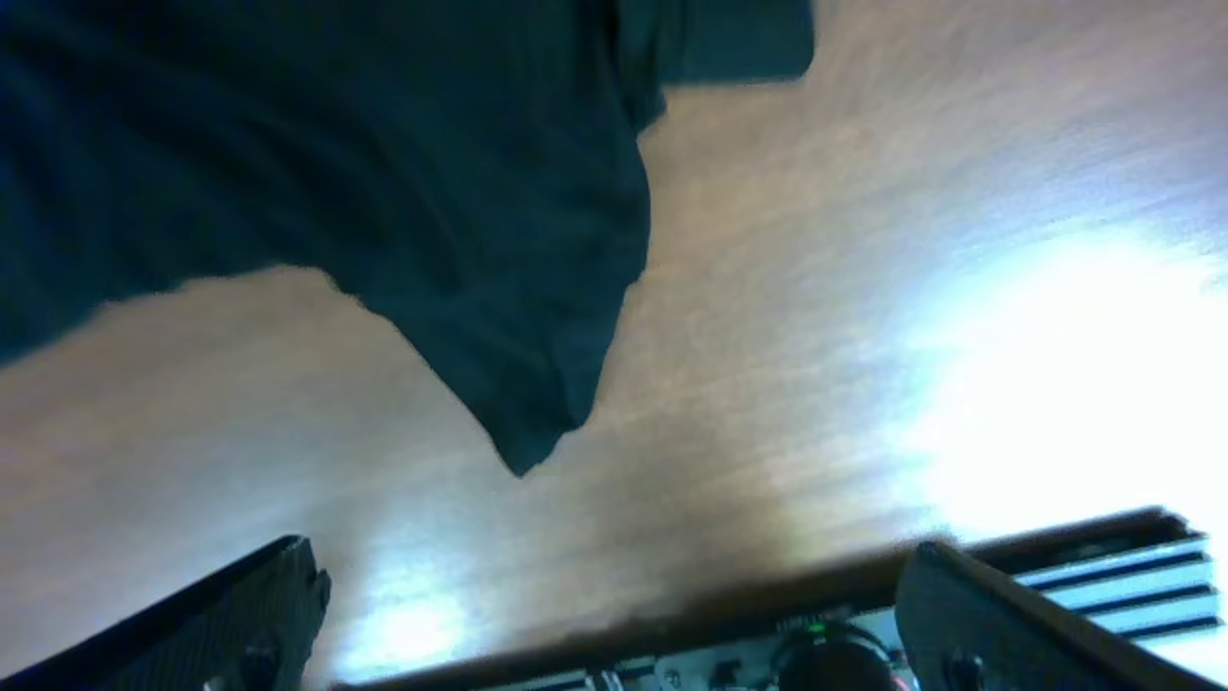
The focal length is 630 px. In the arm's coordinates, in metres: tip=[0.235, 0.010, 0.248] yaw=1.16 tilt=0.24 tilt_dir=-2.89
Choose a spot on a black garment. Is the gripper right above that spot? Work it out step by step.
Black garment: pixel (377, 141)
Where the gripper would land: (681, 298)
Offset right in the image ≈ -0.166 m
Offset up in the image ≈ 0.083 m
Image right, in the arm's axes = (cos(yaw), sin(yaw)) = (cos(1.16), sin(1.16)) = (0.399, 0.917)
Image up, in the arm's axes = (-sin(yaw), cos(yaw)) = (-0.917, 0.399)
Move = offset right × image right + offset up × image up = -0.166 × (0.399, 0.917) + 0.083 × (-0.917, 0.399) = (-0.142, -0.119) m
Goal = tip + move = (0.235, 0.010) + (-0.142, -0.119) = (0.093, -0.109) m
Length of the move = √((-0.142)² + (-0.119)²) = 0.185 m
Lined up (within 0.02 m)? 0.185 ≥ 0.02, so no
